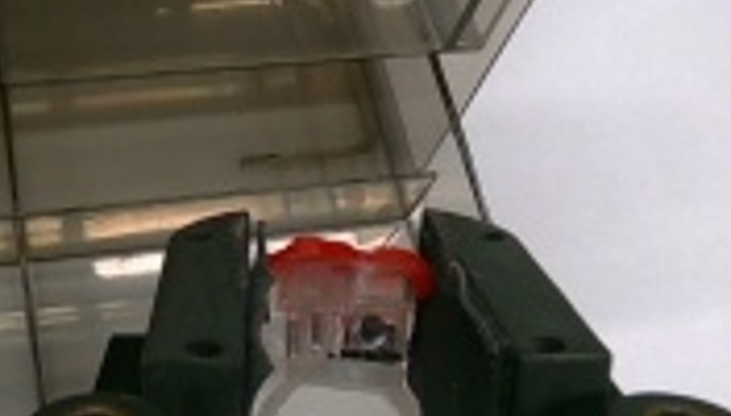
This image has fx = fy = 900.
> I need to know if the point at x=10, y=110 is closer than 0.08 m to the camera.
no
> Estimate how far the point at x=230, y=284 lies from the point at x=126, y=322 in the physical scene. In m, please. Tell me briefly.
I get 0.071 m.
> Which object, the point at x=662, y=68 or the point at x=317, y=2, has more distance to the camera? Tell me briefly.
I'd go with the point at x=662, y=68.
> dist the point at x=10, y=110 to the point at x=662, y=68 (m)? Tell me briefly.
~0.147 m
> Quick one: depth of the point at x=704, y=284 (m)? Tell me briefly.
0.193 m or so.
> How far is the point at x=230, y=284 from me, looking through this camera (m)? Tell me briefly.
It's roughly 0.089 m from the lens.
> Estimate depth: the point at x=604, y=68. In m, please. Tell me briefly.
It's roughly 0.216 m from the lens.
